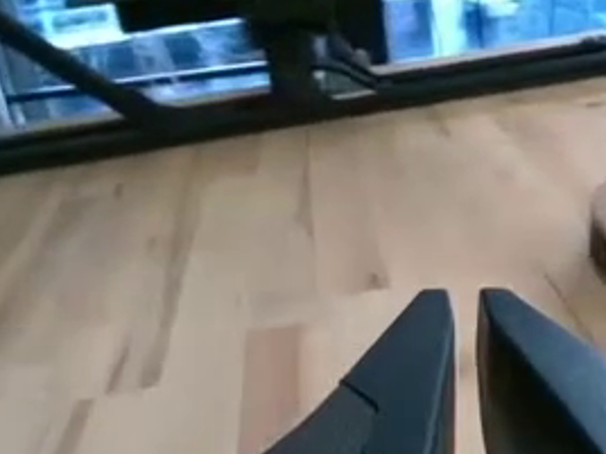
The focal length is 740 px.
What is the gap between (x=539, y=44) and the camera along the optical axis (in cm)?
81.4

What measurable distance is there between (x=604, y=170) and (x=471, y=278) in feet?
0.587

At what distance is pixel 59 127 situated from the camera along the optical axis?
2.719 feet

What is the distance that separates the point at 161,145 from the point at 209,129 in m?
0.051

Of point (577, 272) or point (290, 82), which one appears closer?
point (577, 272)

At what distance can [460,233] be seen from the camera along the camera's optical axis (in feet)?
1.583

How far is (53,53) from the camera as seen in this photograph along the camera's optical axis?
723 millimetres

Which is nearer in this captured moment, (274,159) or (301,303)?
(301,303)

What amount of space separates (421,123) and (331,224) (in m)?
0.215

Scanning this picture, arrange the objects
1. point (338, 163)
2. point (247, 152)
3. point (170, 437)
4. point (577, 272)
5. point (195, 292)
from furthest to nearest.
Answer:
point (247, 152), point (338, 163), point (195, 292), point (577, 272), point (170, 437)

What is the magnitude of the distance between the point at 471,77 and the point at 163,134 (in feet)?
1.056

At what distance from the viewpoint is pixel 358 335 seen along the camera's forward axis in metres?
0.402

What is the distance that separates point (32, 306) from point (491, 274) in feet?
0.975

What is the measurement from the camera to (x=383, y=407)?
0.227ft

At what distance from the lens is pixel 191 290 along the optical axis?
1.594 feet

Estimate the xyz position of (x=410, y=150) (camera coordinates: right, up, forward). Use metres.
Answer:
(0.096, 0.068, 0.635)

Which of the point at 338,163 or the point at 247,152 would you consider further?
the point at 247,152

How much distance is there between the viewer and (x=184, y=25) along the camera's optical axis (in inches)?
41.78

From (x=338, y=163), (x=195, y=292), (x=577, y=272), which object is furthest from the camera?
(x=338, y=163)

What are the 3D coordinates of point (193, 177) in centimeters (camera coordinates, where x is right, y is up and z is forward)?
(-9.5, 4.5, 67.1)

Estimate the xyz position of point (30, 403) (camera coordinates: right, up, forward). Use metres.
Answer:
(-0.140, -0.092, 0.408)

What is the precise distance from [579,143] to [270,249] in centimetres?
27.5

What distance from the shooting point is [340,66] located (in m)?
0.765
